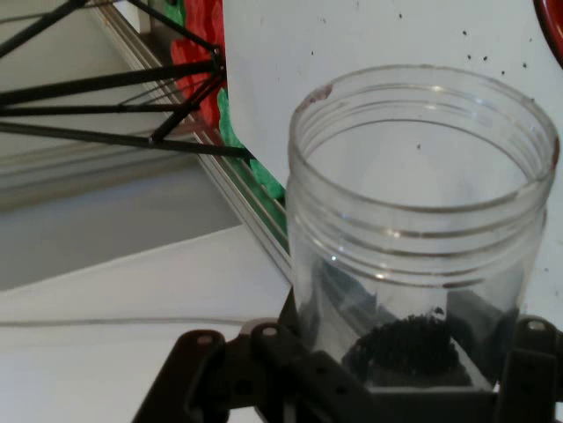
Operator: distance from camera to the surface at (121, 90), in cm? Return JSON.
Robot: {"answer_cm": 140.6}
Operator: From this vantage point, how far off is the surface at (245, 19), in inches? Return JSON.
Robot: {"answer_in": 26.4}
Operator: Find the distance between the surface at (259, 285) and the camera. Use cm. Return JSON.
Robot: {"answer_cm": 84.4}
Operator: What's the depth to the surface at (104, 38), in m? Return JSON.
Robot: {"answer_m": 1.935}
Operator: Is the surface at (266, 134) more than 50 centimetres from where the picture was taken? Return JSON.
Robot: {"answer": true}
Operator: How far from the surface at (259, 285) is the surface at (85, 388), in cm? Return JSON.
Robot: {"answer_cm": 28.7}
